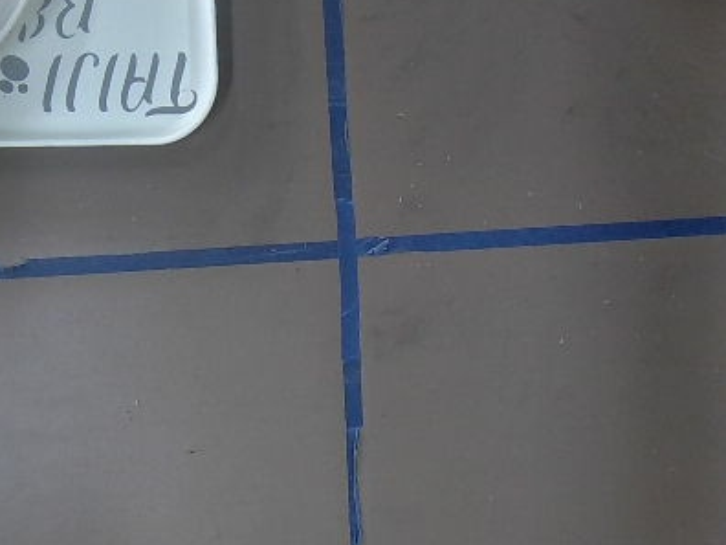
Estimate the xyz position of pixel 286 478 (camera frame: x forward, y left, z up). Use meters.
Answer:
(0.476, 0.043, -0.116)

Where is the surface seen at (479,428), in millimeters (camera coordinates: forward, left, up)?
(483, -66, -88)

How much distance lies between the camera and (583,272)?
0.48 metres

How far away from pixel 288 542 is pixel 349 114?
0.24 meters

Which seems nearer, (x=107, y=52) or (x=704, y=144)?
(x=107, y=52)

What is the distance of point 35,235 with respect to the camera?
0.45 meters

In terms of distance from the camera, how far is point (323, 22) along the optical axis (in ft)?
1.49

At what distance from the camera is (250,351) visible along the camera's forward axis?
46.7 centimetres

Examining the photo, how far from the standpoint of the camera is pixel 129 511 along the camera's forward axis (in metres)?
0.47

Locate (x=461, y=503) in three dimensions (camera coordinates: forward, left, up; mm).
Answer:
(487, -56, -133)

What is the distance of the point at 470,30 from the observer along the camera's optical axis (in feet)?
1.51

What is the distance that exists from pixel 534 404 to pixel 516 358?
0.094ft

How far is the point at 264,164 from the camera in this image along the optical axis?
0.46 meters

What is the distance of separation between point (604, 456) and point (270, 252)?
0.731 ft

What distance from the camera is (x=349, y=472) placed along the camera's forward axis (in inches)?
18.86

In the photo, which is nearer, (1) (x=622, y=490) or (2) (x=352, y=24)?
(2) (x=352, y=24)

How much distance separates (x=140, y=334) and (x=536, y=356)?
220 mm

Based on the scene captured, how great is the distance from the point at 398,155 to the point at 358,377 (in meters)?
0.12

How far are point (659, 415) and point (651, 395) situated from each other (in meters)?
0.01

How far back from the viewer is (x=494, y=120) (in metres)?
0.47

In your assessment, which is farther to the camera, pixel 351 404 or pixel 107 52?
pixel 351 404
